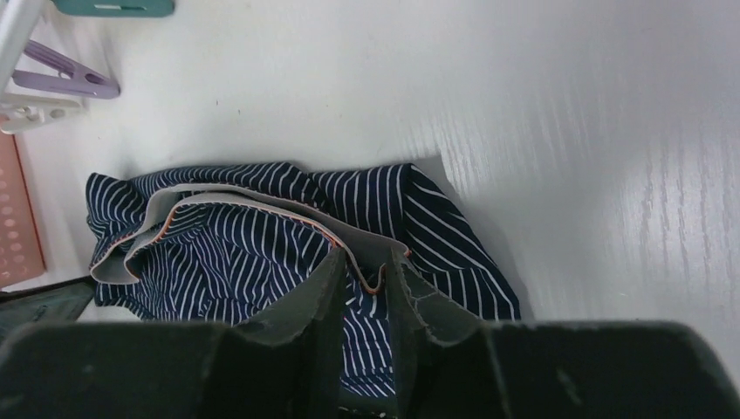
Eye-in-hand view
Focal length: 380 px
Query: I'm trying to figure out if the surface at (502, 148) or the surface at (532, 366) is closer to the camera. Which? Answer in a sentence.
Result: Between the surface at (502, 148) and the surface at (532, 366), the one that comes first in depth is the surface at (532, 366).
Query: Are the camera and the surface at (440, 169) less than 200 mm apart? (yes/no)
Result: yes
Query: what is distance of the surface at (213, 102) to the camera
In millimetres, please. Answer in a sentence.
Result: The estimated depth of the surface at (213, 102) from the camera is 236 mm.
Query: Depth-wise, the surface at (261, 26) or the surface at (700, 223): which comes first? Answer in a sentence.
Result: Of the surface at (700, 223) and the surface at (261, 26), the one nearer the lens is the surface at (700, 223).
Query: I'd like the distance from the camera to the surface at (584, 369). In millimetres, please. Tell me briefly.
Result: The depth of the surface at (584, 369) is 32 mm.
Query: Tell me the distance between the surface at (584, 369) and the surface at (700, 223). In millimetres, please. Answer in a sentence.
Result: Going straight from the surface at (584, 369) to the surface at (700, 223) covers 129 mm.
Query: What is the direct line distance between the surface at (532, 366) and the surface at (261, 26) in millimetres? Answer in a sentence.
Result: The actual distance between the surface at (532, 366) and the surface at (261, 26) is close to 215 mm.
